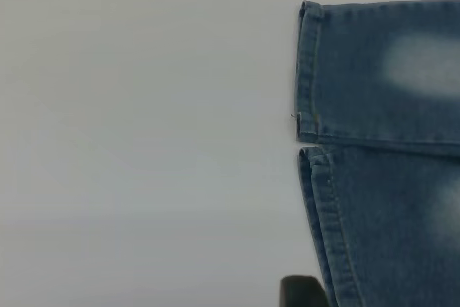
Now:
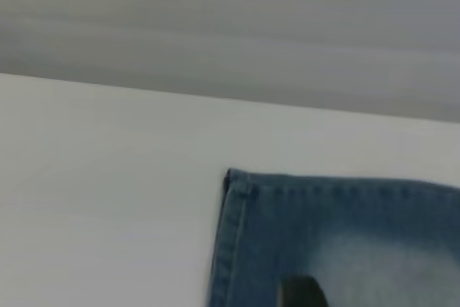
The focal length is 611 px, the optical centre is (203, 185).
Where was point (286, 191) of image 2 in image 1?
[355, 12]
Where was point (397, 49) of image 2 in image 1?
out of view
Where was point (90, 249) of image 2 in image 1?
[193, 64]
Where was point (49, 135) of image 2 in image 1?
out of view
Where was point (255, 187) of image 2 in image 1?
[327, 13]
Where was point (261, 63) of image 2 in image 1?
out of view
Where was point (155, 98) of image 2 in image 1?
out of view
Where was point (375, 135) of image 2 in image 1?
out of view
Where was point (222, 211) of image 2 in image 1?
[301, 32]
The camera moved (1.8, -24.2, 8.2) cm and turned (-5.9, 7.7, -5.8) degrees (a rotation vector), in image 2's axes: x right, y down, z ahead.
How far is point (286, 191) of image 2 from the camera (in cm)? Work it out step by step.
Match in image 1: (355, 12)
Lens distortion: small
Corrected for the turn = (355, 12) rotated by (5.9, -7.7, 5.8) degrees = (294, -40)
Parallax in y = -40 - 191 = -231 px
Pixels from centre = -40 - 185 = -225 px
Depth = (focal length * move down - pixels from centre * move ahead) / parallax = (611 * (-24.2) - (-225) * 8.2) / (-231) = (-14786.2 - (-1845)) / (-231) = -12941.2 / (-231) = 56.0 cm
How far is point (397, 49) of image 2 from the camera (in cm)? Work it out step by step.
Match in image 1: out of view, so can't triangulate
Estimated depth: about 62.5 cm
